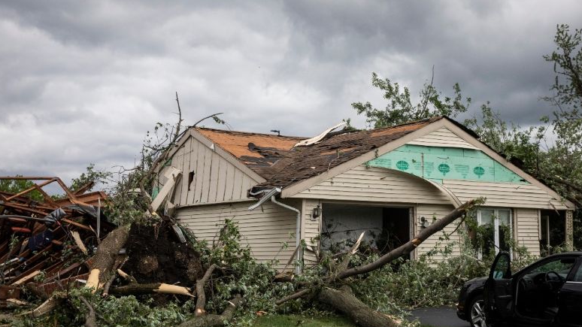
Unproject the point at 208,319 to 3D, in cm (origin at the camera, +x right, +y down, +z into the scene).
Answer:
(-118, 224, 923)

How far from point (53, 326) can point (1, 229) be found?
752cm

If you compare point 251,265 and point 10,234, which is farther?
point 10,234

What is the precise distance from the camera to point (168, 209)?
1887cm

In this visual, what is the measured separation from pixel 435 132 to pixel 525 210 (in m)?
3.63

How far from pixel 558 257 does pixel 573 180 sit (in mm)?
9825

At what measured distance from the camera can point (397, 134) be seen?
16475 millimetres

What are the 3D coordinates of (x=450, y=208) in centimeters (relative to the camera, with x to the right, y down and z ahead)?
(416, 118, 1678)

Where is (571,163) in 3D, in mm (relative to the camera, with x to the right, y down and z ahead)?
(8394, 0, 19260)

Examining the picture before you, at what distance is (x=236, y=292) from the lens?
11467mm

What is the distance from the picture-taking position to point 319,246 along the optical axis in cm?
1455

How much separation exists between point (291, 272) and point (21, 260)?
19.7 ft

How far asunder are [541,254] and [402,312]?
8539 millimetres

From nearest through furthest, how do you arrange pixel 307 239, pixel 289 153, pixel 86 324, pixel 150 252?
pixel 86 324 < pixel 150 252 < pixel 307 239 < pixel 289 153

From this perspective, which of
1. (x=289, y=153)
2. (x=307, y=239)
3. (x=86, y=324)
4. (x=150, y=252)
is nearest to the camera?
(x=86, y=324)

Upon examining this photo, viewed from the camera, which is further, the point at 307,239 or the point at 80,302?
the point at 307,239

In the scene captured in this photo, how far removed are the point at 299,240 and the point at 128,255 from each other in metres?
4.62

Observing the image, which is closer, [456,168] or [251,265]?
[251,265]

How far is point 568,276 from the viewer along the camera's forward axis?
29.4 ft

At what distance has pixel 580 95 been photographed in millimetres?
28651

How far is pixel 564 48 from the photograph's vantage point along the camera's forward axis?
2730 cm

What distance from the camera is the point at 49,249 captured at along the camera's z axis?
1393cm

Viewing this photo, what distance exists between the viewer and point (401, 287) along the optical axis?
13.5 metres
